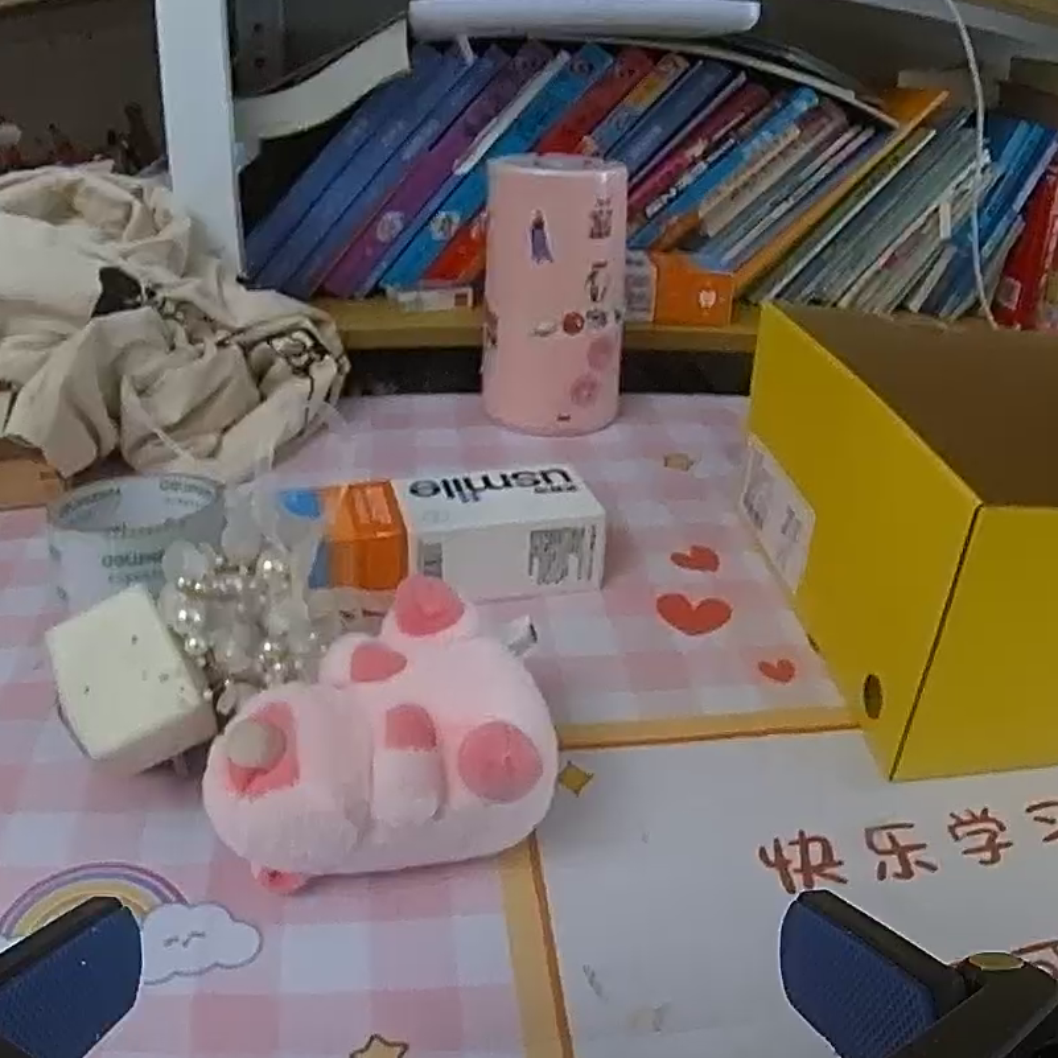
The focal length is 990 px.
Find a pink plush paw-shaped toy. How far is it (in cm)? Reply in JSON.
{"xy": [420, 752], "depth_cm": 27.5}
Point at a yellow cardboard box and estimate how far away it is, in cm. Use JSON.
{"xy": [1029, 548], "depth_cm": 28.6}
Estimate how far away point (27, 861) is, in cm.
31.6
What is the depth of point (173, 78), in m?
0.50
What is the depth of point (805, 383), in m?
0.41
